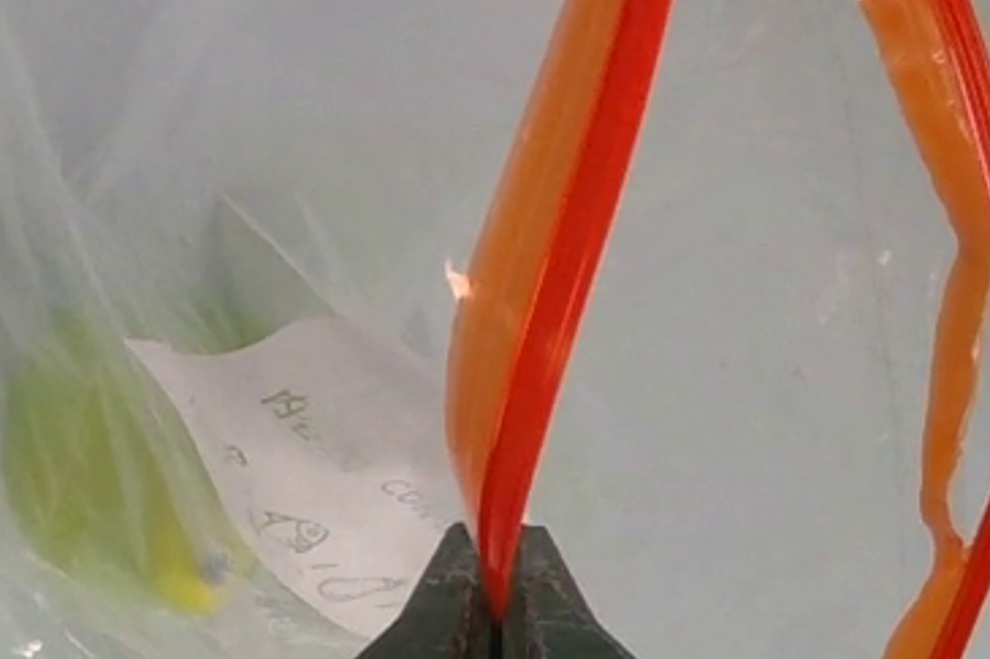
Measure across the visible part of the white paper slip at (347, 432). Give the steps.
True size ≈ 6.5 cm
Endpoints: (225, 506), (434, 380)
Size in pixels = sqrt((434 - 225)^2 + (506 - 380)^2) = 244 px
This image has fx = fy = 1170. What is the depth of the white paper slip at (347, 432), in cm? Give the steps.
Distance from the camera = focal length * true size / size in pixels = 1170 * 6.5 / 244 = 31.2 cm
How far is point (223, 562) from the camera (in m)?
0.314
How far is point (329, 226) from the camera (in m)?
0.306
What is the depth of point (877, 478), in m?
0.365
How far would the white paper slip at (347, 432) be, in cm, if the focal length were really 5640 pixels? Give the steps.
Distance from the camera = focal length * true size / size in pixels = 5640 * 6.5 / 244 = 150.2 cm
